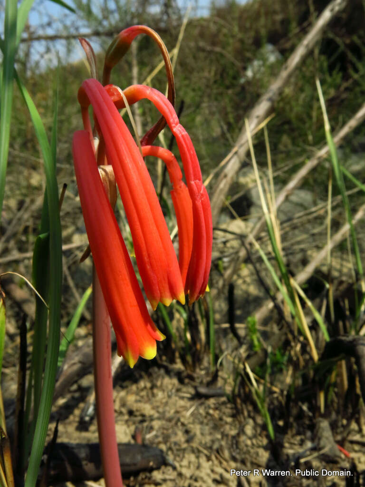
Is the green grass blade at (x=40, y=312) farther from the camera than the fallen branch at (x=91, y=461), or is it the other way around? The fallen branch.
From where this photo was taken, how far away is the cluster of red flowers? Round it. 0.16 metres.
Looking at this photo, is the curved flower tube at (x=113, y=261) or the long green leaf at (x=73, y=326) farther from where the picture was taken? The long green leaf.
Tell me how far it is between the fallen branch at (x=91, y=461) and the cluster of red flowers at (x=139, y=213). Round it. 0.15 metres.
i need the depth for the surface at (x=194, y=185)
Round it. 0.17 metres.
